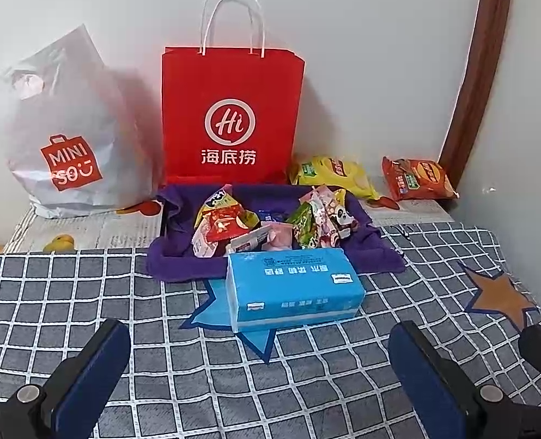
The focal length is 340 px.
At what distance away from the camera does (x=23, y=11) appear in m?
0.402

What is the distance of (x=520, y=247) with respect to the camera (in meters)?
0.596

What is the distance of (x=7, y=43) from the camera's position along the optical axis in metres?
0.425

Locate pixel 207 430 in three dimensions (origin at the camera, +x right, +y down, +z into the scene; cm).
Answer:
(-5.8, 19.9, 26.6)

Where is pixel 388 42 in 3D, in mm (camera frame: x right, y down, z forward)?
(251, -376, 609)

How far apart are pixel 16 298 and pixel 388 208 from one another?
69.0 centimetres

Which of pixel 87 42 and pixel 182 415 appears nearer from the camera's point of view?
pixel 182 415

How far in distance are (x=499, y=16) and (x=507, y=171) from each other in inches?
14.75

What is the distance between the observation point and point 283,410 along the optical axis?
29.4cm

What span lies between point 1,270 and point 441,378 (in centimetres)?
53.2

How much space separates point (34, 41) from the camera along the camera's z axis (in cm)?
44.5

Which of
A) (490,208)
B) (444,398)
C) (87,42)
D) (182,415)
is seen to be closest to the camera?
(444,398)

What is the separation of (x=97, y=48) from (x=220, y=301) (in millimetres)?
496

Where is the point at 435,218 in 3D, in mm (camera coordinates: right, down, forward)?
(360, -4, 671)

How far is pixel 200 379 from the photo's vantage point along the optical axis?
317 millimetres

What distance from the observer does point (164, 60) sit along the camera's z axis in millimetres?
461

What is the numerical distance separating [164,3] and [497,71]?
740 mm

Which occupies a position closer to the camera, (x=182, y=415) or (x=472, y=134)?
(x=182, y=415)

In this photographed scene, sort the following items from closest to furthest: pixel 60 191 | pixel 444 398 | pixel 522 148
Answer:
pixel 444 398 < pixel 60 191 < pixel 522 148

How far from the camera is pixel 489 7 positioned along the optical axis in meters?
0.533

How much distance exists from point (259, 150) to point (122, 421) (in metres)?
0.472

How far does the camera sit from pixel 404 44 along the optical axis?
61.6 cm

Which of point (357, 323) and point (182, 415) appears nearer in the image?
point (182, 415)
